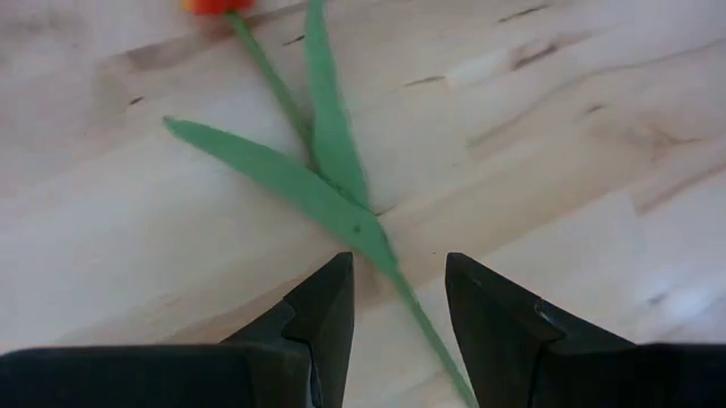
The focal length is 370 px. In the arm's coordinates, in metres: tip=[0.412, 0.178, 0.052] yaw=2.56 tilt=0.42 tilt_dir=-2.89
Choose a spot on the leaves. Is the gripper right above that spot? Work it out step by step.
Leaves: at (329, 159)
Spot straight below the gripper: (359, 249)
Gap right in the picture ≈ -0.014 m
Gap up in the picture ≈ 0.036 m
Picture right, in the arm's axes = (cos(yaw), sin(yaw)) = (cos(2.56), sin(2.56)) = (-0.836, 0.549)
Picture up, in the arm's axes = (-sin(yaw), cos(yaw)) = (-0.549, -0.836)
Move = gap right × picture right + gap up × picture up = -0.014 × (-0.836, 0.549) + 0.036 × (-0.549, -0.836) = (-0.008, -0.038) m
Goal = tip + move = (0.412, 0.178) + (-0.008, -0.038) = (0.404, 0.140) m
Length of the move = √((-0.008)² + (-0.038)²) = 0.039 m
Lined up (within 0.02 m)? 0.039 ≥ 0.02, so no
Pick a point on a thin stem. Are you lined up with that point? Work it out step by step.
Thin stem: at (390, 266)
Spot straight below the gripper: (359, 249)
Gap right in the picture ≈ 0.016 m
Gap up in the picture ≈ -0.010 m
Picture right, in the arm's axes = (cos(yaw), sin(yaw)) = (cos(2.56), sin(2.56)) = (-0.836, 0.549)
Picture up, in the arm's axes = (-sin(yaw), cos(yaw)) = (-0.549, -0.836)
Move = gap right × picture right + gap up × picture up = 0.016 × (-0.836, 0.549) + (-0.010) × (-0.549, -0.836) = (-0.008, 0.017) m
Goal = tip + move = (0.412, 0.178) + (-0.008, 0.017) = (0.404, 0.195) m
Length of the move = √((-0.008)² + 0.017²) = 0.019 m
Lined up (within 0.02 m)? 0.019 < 0.02, so yes
